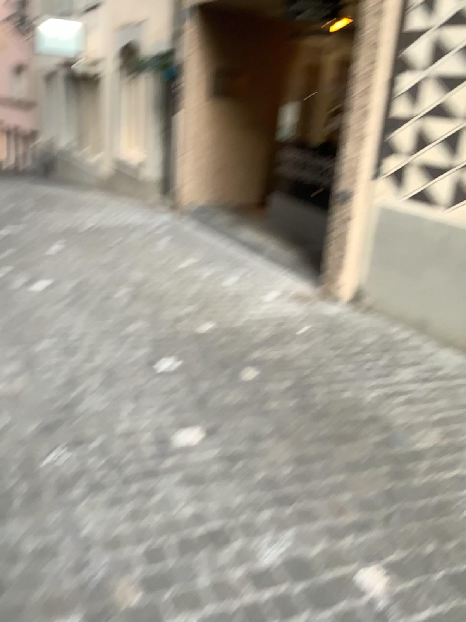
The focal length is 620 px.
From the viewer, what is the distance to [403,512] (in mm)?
2222

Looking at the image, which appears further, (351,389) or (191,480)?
(351,389)

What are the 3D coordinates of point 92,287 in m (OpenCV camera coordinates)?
(-1.07, -0.17, 4.76)

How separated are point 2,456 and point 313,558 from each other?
1.26 metres

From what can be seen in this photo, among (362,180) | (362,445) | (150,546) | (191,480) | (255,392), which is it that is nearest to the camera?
(150,546)

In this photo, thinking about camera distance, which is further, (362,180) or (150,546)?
(362,180)

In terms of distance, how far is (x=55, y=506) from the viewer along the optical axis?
2.17 metres

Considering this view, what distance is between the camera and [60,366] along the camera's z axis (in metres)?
3.32

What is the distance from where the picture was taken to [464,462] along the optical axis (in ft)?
8.44

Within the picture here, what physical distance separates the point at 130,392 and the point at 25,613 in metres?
1.41

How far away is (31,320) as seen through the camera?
158 inches

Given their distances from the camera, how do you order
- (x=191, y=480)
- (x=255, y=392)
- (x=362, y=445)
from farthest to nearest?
(x=255, y=392) → (x=362, y=445) → (x=191, y=480)

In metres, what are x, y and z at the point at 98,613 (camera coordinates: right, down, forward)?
(-0.37, 0.84, 1.73)

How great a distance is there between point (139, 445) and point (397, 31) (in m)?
3.14

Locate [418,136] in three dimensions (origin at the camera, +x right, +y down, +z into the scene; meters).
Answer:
(1.19, -1.12, 3.97)

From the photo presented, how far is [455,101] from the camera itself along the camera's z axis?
12.1 feet

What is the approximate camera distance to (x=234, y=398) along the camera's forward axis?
10.0 feet

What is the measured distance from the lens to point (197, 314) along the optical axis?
14.1ft

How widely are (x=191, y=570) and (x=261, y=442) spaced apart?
2.72 feet

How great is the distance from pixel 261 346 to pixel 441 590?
2.08 m

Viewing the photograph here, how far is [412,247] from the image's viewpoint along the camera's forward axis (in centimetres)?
408

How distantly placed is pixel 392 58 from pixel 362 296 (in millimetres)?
1645

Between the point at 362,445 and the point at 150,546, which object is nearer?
the point at 150,546
